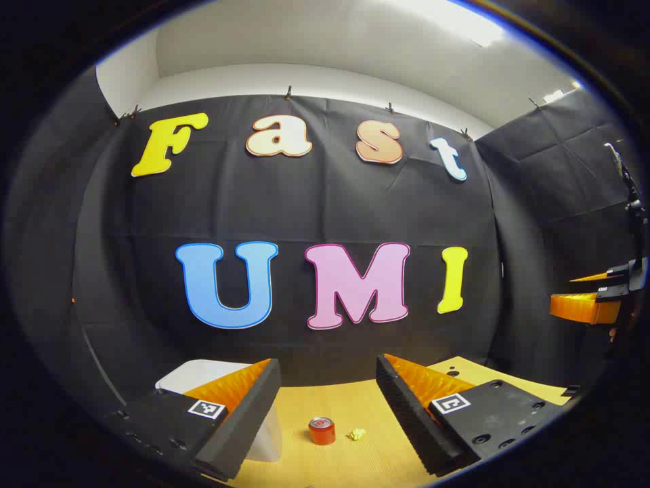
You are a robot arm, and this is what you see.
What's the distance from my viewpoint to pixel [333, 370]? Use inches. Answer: 26.5 inches
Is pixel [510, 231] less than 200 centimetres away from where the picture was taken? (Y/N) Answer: Y
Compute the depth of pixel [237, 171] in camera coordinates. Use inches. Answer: 26.7 inches
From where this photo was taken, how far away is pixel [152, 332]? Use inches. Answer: 22.1 inches
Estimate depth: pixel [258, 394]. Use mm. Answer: 85 millimetres
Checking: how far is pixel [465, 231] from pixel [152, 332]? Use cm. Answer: 136.2 centimetres
